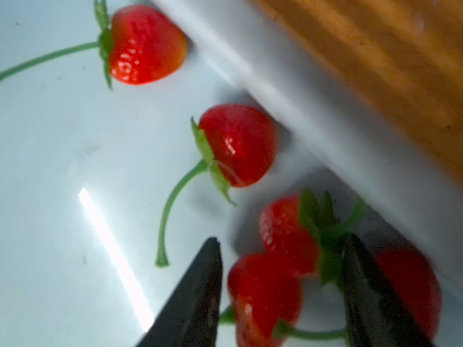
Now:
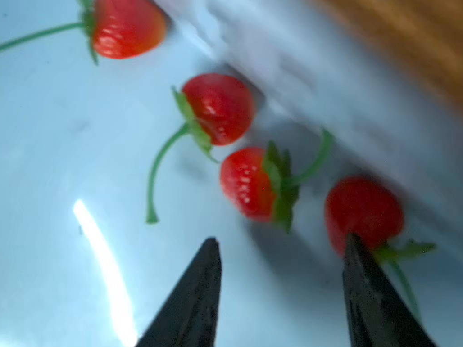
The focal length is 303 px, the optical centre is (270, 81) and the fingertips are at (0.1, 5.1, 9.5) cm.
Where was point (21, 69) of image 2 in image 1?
[32, 90]
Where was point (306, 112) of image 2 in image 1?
[337, 158]
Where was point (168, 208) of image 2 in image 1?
[178, 247]
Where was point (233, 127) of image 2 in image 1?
[255, 168]
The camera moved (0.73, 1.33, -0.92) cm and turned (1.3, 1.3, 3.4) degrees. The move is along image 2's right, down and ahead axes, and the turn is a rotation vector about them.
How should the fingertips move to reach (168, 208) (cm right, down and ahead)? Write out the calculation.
Same point in image 1: (178, 247)
Lens distortion: small
With the camera's turn undone = (178, 247) rotated by (-1.3, -1.3, -3.4) degrees = (180, 263)
Disparity in y = 263 - 208 = 55 px
Pixels from centre = 263 - 81 = 182 px
Depth = (focal length * move down - pixels from centre * move ahead) / disparity = (303 * 1.33 - 182 * (-0.92)) / 55 = (402.99 - (-167.44)) / 55 = 570.43 / 55 = 10.4 cm
Right of the camera ~ -3.5 cm
Down from the camera ~ 4.1 cm
Offset = (right, down, depth) - fingertips = (-3.5, 4.1, 10.4) - (0.1, 5.1, 9.5) = (-3.6, -1.0, 0.9) cm
Between the fingers? maybe
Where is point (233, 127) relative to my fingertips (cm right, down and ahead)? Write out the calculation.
Same point in image 1: (255, 168)
Lens distortion: small
With the camera's turn undone = (255, 168) rotated by (-1.3, -1.3, -3.4) degrees = (253, 177)
Disparity in y = 177 - 127 = 50 px
Pixels from centre = 177 - 81 = 96 px
Depth = (focal length * move down - pixels from centre * move ahead) / disparity = (303 * 1.33 - 96 * (-0.92)) / 50 = (402.99 - (-88.32)) / 50 = 491.31 / 50 = 9.8 cm
Right of the camera = (x - centre x) * depth / focal length = (233 - 270) * 9.8 / 303 = -1.2 cm
Down from the camera = (y - centre y) * depth / focal length = (127 - 81) * 9.8 / 303 = 1.5 cm
Offset = (right, down, depth) - fingertips = (-1.2, 1.5, 9.8) - (0.1, 5.1, 9.5) = (-1.3, -3.6, 0.3) cm
Between the fingers? no
